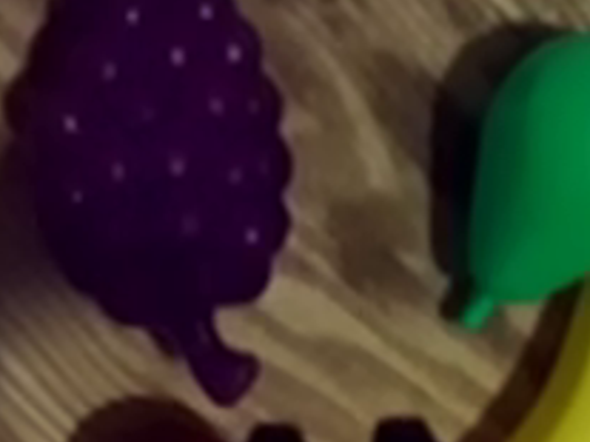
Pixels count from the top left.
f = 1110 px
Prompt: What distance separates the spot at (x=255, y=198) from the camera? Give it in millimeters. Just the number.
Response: 287

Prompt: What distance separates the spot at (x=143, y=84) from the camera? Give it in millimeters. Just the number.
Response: 277

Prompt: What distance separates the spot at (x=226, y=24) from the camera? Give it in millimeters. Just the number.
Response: 286

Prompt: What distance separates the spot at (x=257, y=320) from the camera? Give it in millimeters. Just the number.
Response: 337

